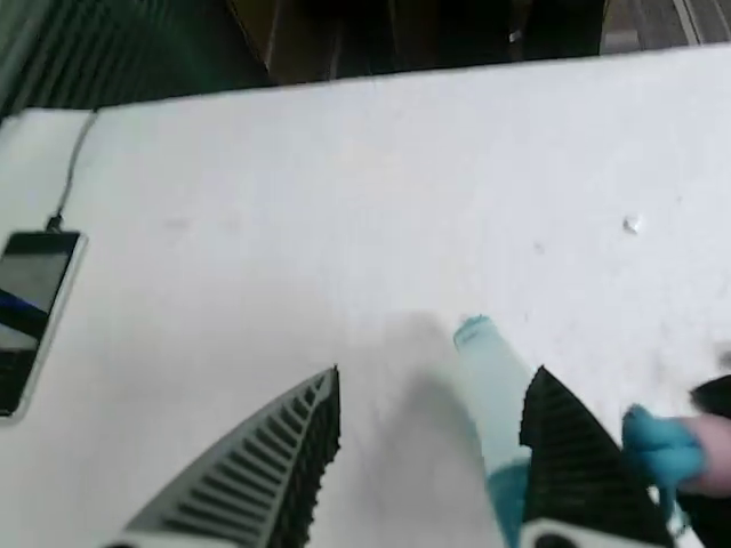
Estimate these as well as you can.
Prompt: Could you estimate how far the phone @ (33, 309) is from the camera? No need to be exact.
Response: Around 43 centimeters

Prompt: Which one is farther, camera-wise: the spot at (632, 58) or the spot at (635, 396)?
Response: The spot at (632, 58)

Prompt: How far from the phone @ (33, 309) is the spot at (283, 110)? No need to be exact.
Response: Around 28 centimeters

